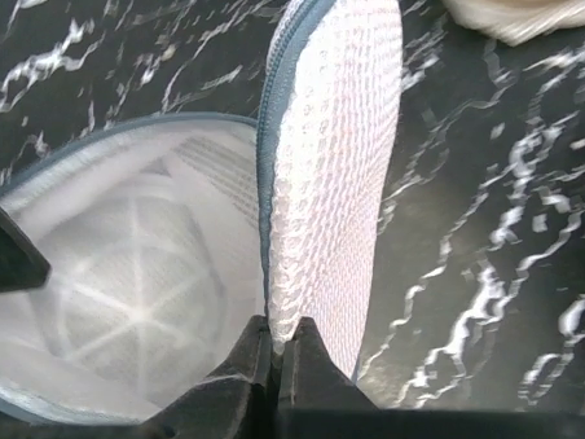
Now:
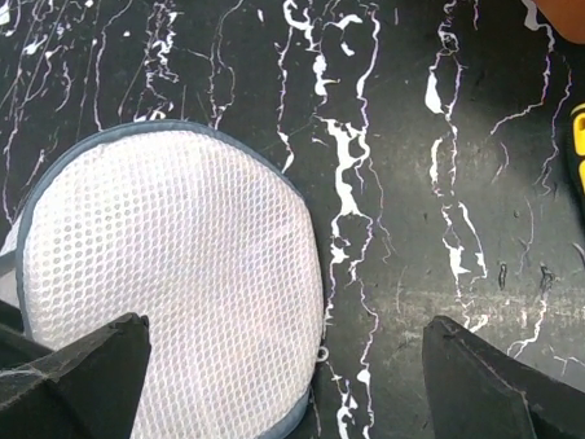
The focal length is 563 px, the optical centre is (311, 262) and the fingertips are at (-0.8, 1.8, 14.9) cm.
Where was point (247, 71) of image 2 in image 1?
[455, 168]
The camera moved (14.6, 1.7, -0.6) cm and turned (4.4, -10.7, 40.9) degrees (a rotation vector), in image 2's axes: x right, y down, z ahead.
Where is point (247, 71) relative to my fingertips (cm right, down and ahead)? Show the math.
Match in image 1: (455, 168)
Lens distortion: small
Without the rotation = (455, 168) rotated by (-4.4, 10.7, -40.9) degrees = (473, 94)
Parallax in x = 473 - 247 = 226 px
Pixels from centre = 473 - 311 = 162 px
Depth = (focal length * move right - pixels from centre * move ahead) / parallax = (563 * 14.6 - 162 * (-0.6)) / 226 = (8219.8 - (-97.2)) / 226 = 8317 / 226 = 36.8 cm
Right of the camera = (x - centre x) * depth / focal length = (247 - 311) * 36.8 / 563 = -4.2 cm
Down from the camera = (y - centre y) * depth / focal length = (71 - 262) * 36.8 / 563 = -12.5 cm
Offset = (right, down, depth) - fingertips = (-4.2, -12.5, 36.8) - (-0.8, 1.8, 14.9) = (-3.4, -14.3, 21.9) cm
If I closed now, would that point be between the fingertips? no
